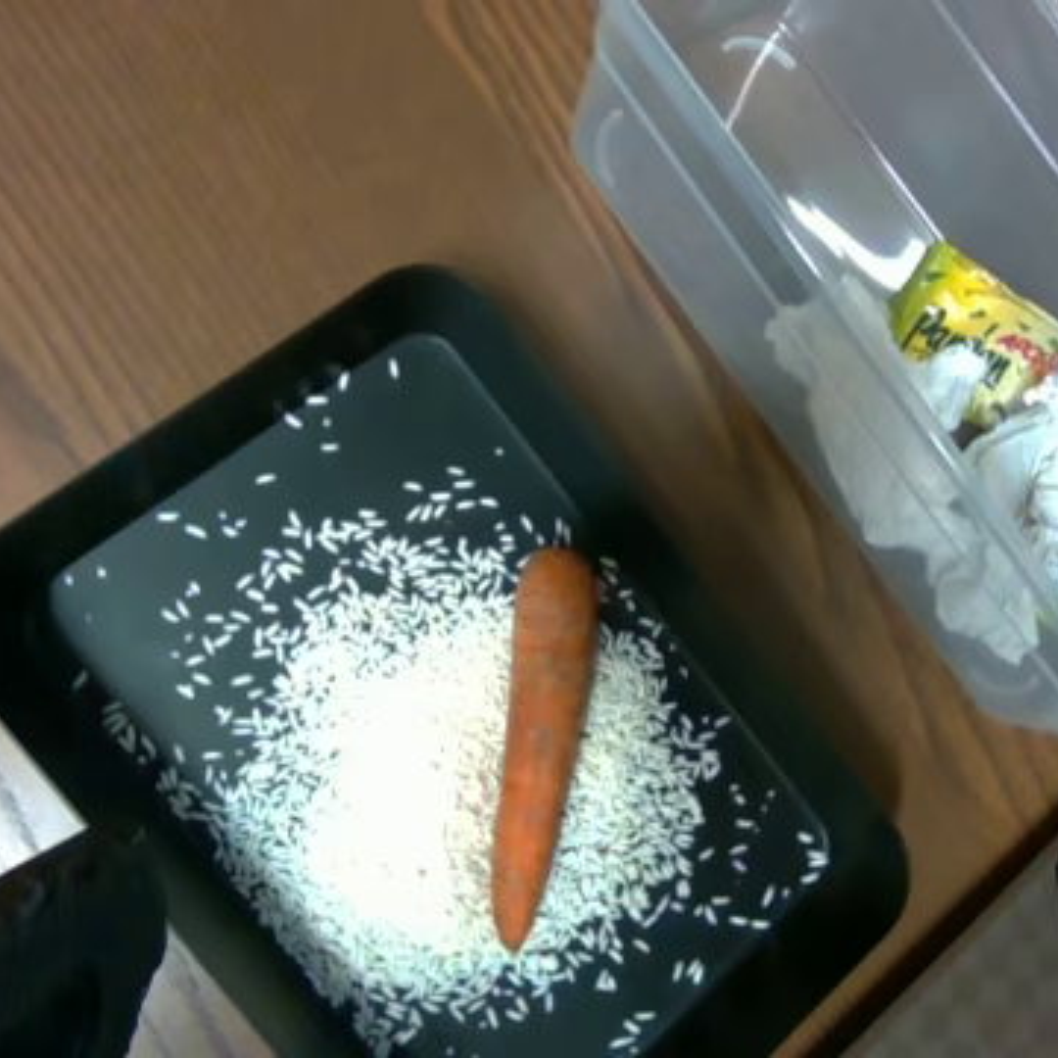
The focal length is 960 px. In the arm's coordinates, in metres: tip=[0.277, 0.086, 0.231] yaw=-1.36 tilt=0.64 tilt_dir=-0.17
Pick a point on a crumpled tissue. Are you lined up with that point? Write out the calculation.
Crumpled tissue: at (894, 486)
Going straight down, the gripper lands at: (415, 718)
Offset right in the image: about 0.148 m
Offset up in the image: about 0.078 m
Image right, in the arm's axes = (cos(yaw), sin(yaw)) = (cos(-1.36), sin(-1.36)) = (0.209, -0.978)
Image up, in the arm's axes = (-sin(yaw), cos(yaw)) = (0.978, 0.209)
Move = offset right * image right + offset up * image up = 0.148 * (0.209, -0.978) + 0.078 * (0.978, 0.209) = (0.107, -0.128) m
Target = tip + move = (0.277, 0.086) + (0.107, -0.128) = (0.384, -0.042) m
Distance to move = sqrt(0.107^2 + (-0.128)^2) = 0.167 m
Lined up (within 0.02 m)? 0.167 >= 0.02, so no
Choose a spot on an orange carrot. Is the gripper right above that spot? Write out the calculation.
Orange carrot: at (542, 736)
Going straight down, the gripper lands at: (415, 718)
Offset right in the image: about 0.040 m
Offset up in the image: about -0.004 m
Image right, in the arm's axes = (cos(yaw), sin(yaw)) = (cos(-1.36), sin(-1.36)) = (0.209, -0.978)
Image up, in the arm's axes = (-sin(yaw), cos(yaw)) = (0.978, 0.209)
Move = offset right * image right + offset up * image up = 0.040 * (0.209, -0.978) + (-0.004) * (0.978, 0.209) = (0.004, -0.040) m
Target = tip + move = (0.277, 0.086) + (0.004, -0.040) = (0.281, 0.046) m
Distance to move = sqrt(0.004^2 + (-0.040)^2) = 0.040 m
Lined up (within 0.02 m)? 0.040 >= 0.02, so no
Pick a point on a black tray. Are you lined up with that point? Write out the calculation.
Black tray: at (42, 589)
Going straight down, the gripper lands at: (415, 718)
Offset right in the image: about -0.117 m
Offset up in the image: about 0.040 m
Image right, in the arm's axes = (cos(yaw), sin(yaw)) = (cos(-1.36), sin(-1.36)) = (0.209, -0.978)
Image up, in the arm's axes = (-sin(yaw), cos(yaw)) = (0.978, 0.209)
Move = offset right * image right + offset up * image up = -0.117 * (0.209, -0.978) + 0.040 * (0.978, 0.209) = (0.015, 0.123) m
Target = tip + move = (0.277, 0.086) + (0.015, 0.123) = (0.292, 0.209) m
Distance to move = sqrt(0.015^2 + 0.123^2) = 0.124 m
Lined up (within 0.02 m)? 0.124 >= 0.02, so no
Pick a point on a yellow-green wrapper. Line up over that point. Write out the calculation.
Yellow-green wrapper: at (1027, 365)
Going straight down, the gripper lands at: (415, 718)
Offset right in the image: about 0.216 m
Offset up in the image: about 0.130 m
Image right, in the arm's axes = (cos(yaw), sin(yaw)) = (cos(-1.36), sin(-1.36)) = (0.209, -0.978)
Image up, in the arm's axes = (-sin(yaw), cos(yaw)) = (0.978, 0.209)
Move = offset right * image right + offset up * image up = 0.216 * (0.209, -0.978) + 0.130 * (0.978, 0.209) = (0.172, -0.184) m
Target = tip + move = (0.277, 0.086) + (0.172, -0.184) = (0.449, -0.098) m
Distance to move = sqrt(0.172^2 + (-0.184)^2) = 0.252 m
Already lined up (within 0.02 m)? 0.252 >= 0.02, so no
